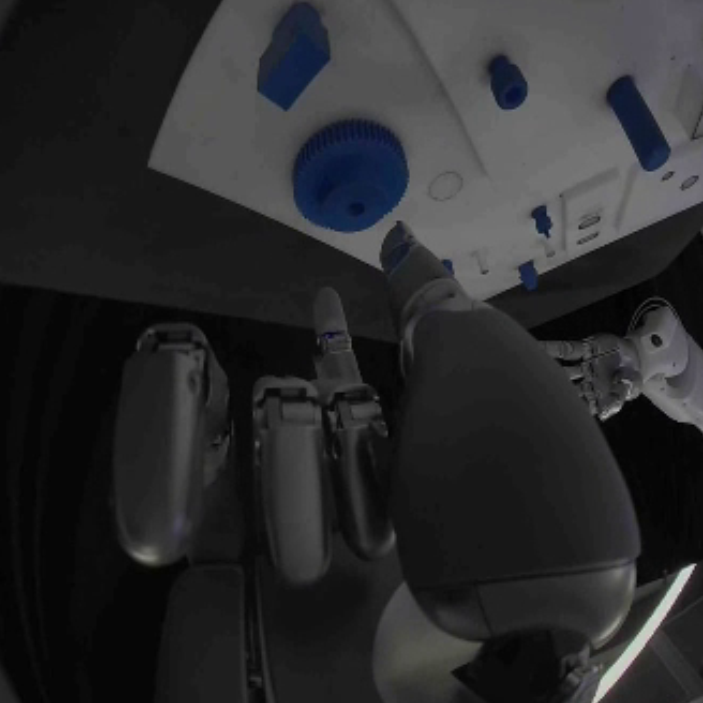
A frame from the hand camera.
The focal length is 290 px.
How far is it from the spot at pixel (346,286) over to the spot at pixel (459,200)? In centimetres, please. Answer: Approx. 13.1 cm
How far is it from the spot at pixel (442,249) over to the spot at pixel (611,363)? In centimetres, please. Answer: Approx. 30.0 cm
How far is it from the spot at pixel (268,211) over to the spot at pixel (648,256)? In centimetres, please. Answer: Approx. 58.8 cm
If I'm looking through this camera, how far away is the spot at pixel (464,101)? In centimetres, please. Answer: Approx. 9.8 cm
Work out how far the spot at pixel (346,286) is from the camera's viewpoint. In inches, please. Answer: Approx. 11.0 in
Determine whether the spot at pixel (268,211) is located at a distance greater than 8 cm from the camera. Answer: Yes
